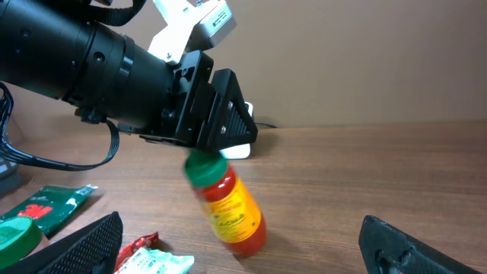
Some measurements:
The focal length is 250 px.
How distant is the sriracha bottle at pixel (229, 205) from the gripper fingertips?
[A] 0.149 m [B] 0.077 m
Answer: [A]
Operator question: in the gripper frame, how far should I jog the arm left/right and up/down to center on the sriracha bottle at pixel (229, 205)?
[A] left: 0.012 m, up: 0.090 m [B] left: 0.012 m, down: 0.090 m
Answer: [B]
